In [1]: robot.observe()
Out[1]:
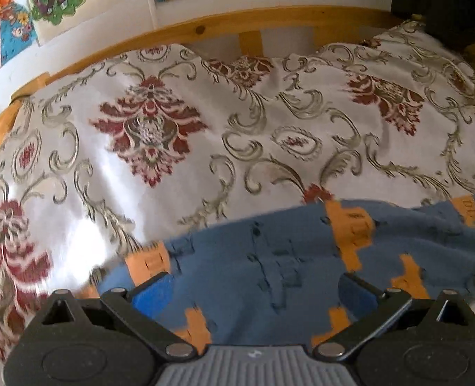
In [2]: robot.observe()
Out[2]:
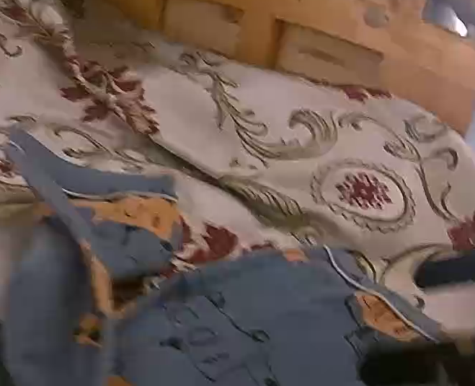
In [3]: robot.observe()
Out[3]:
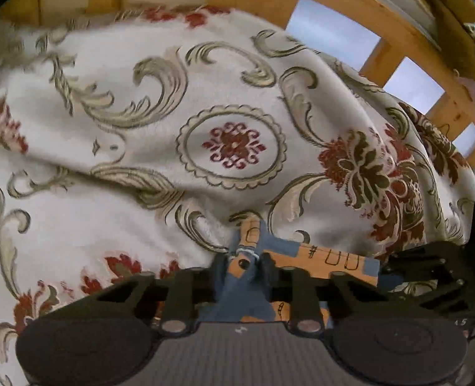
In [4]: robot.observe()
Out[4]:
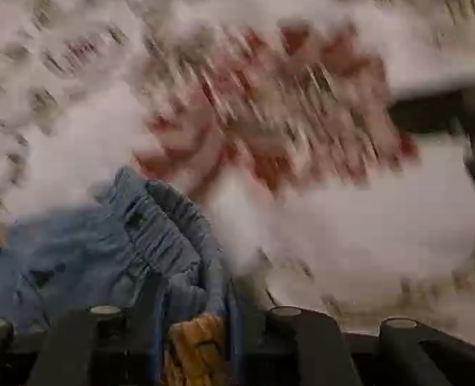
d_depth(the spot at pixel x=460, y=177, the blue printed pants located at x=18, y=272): 3 centimetres
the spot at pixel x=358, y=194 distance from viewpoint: 22 centimetres
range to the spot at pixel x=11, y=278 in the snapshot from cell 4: 18 centimetres
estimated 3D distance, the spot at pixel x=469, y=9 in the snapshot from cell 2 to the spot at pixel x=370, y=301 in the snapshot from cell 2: 41 centimetres
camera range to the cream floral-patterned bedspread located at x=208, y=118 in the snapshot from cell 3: 18 centimetres
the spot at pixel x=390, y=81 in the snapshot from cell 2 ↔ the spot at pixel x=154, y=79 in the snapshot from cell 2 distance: 28 centimetres
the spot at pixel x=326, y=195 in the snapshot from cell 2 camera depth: 43 centimetres
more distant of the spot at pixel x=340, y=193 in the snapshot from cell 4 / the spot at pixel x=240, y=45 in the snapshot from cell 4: The spot at pixel x=240, y=45 in the snapshot from cell 4
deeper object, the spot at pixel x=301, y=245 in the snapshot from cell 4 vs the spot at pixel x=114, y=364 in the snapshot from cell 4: The spot at pixel x=301, y=245 in the snapshot from cell 4
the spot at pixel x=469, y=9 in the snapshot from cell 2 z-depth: 56 centimetres
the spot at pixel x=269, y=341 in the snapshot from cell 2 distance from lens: 28 centimetres
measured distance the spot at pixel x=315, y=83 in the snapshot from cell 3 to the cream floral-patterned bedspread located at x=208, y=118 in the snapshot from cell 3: 10 centimetres
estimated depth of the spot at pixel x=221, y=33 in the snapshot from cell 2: 72 centimetres
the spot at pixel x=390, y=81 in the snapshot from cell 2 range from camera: 61 centimetres
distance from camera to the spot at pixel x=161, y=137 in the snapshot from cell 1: 34 centimetres
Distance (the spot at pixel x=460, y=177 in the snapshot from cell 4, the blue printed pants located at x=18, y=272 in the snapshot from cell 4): 18 centimetres
